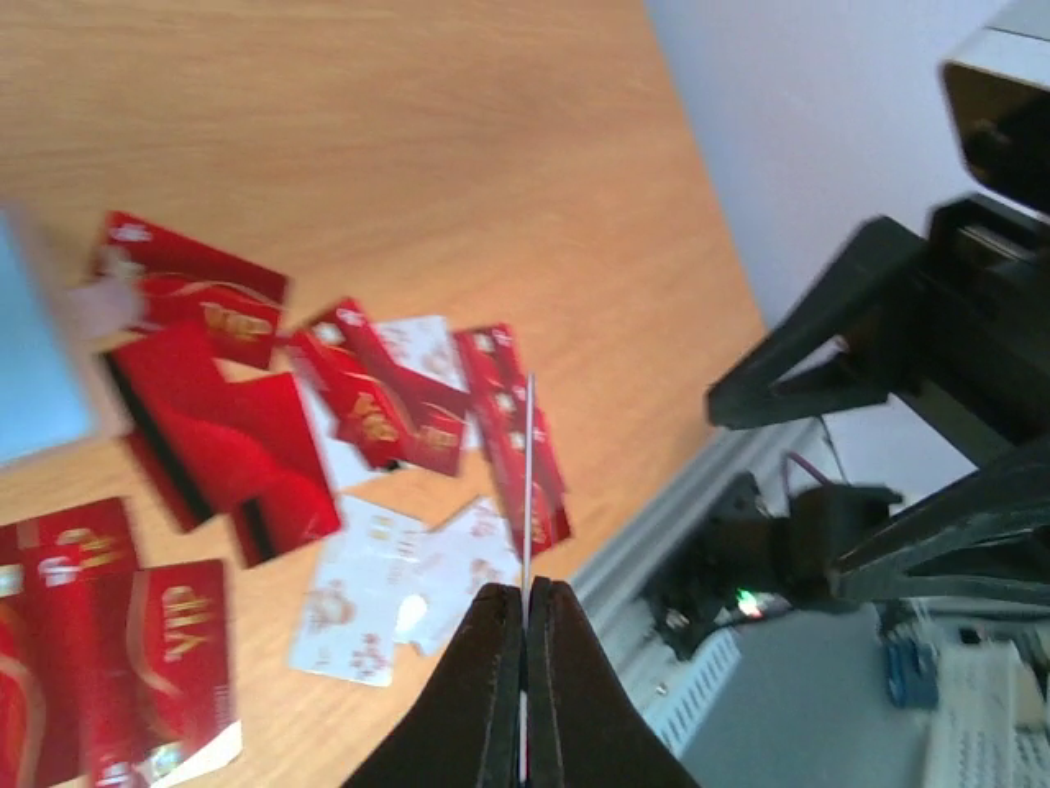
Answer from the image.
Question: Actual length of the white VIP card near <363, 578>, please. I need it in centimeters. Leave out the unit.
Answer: 8

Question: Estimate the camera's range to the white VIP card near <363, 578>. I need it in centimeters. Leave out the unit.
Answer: 33

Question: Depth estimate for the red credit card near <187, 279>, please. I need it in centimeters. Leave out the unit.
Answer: 30

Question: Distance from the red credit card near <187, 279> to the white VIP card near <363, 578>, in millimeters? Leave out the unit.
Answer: 169

